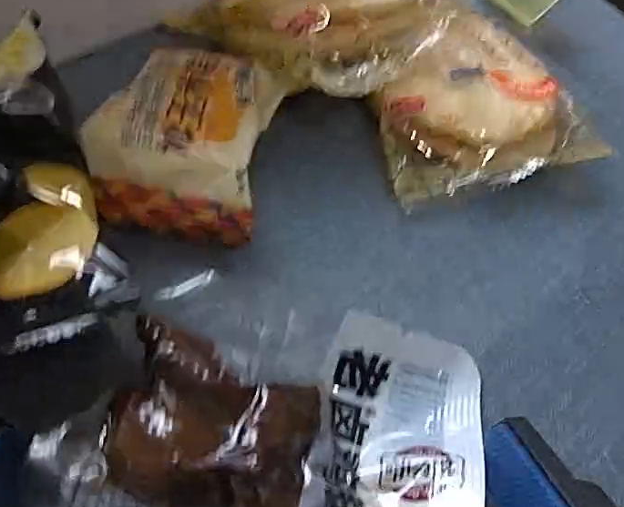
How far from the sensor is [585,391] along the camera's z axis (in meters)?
0.139

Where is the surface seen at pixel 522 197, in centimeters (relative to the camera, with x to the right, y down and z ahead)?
(7.0, -1.8, 17.5)

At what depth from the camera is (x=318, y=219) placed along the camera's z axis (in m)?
0.155

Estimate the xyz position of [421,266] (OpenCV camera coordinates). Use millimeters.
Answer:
(30, 3, 152)

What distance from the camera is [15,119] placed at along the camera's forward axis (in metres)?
0.115

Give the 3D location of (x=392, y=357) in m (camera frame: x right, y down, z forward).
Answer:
(0.019, 0.024, 0.129)

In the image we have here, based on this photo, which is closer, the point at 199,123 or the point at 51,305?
the point at 51,305

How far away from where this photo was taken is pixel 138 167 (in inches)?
5.39

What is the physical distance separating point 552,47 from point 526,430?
201 millimetres

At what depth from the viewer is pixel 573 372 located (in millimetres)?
141

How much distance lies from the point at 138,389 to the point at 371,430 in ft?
0.167

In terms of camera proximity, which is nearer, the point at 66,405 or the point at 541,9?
the point at 66,405

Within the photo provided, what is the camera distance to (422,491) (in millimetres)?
107

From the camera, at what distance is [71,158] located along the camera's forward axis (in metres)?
0.126

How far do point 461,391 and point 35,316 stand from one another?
0.097 metres

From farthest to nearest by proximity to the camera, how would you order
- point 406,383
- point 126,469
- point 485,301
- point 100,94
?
point 100,94, point 485,301, point 406,383, point 126,469

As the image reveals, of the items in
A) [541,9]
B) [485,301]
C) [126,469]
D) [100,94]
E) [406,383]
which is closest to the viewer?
[126,469]

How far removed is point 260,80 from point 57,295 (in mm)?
89

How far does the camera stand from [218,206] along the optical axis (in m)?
0.137

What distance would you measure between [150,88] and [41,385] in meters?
0.088

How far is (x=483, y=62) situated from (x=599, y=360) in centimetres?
10.6

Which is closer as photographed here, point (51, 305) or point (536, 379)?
point (51, 305)

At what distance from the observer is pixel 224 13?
17.5cm
